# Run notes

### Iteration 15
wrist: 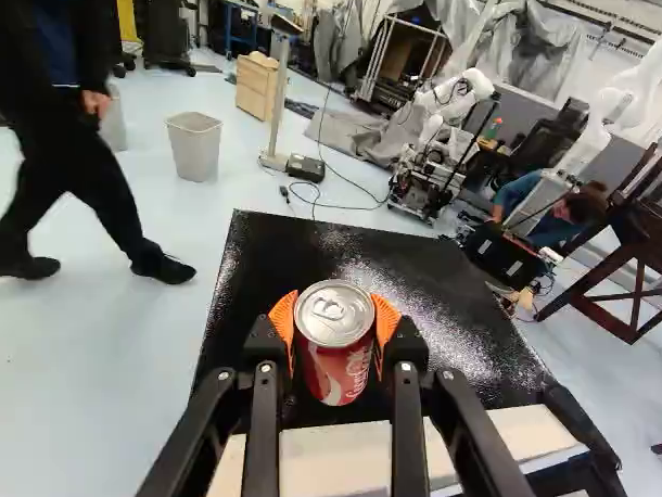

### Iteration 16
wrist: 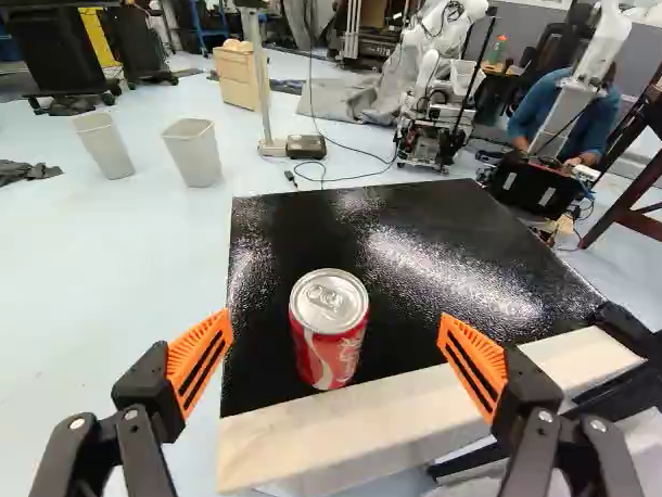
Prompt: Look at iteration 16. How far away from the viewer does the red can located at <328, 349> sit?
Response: Looks like 0.18 m.


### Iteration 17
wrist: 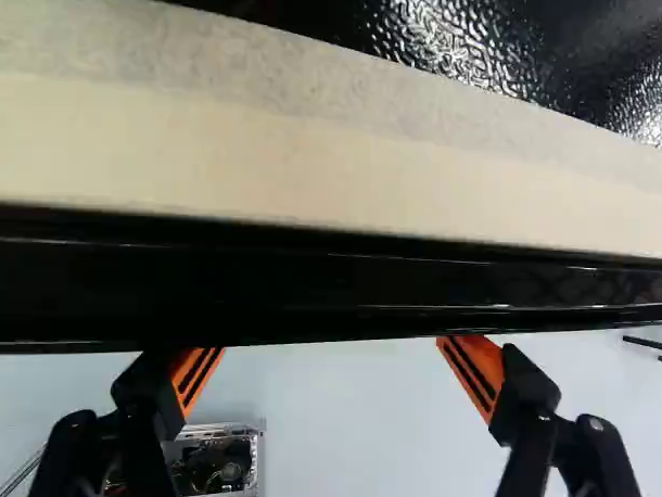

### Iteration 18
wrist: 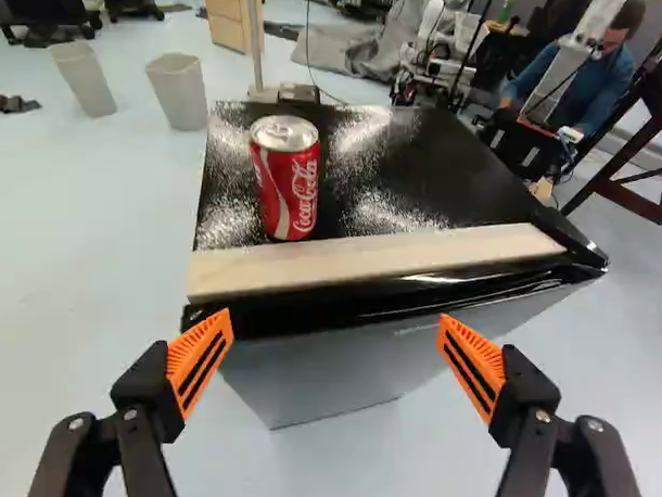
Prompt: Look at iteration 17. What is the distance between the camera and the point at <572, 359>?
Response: 1.17 m from the camera.

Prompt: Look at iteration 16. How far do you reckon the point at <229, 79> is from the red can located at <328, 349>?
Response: 3.73 m or so.

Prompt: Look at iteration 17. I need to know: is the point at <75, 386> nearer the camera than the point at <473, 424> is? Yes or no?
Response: Yes

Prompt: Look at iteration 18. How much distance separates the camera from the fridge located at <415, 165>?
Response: Looks like 0.41 m.

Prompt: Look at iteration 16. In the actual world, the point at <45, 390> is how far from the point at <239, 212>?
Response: approx 1.17 m

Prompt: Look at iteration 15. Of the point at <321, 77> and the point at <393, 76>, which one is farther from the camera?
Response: Probably the point at <321, 77>.

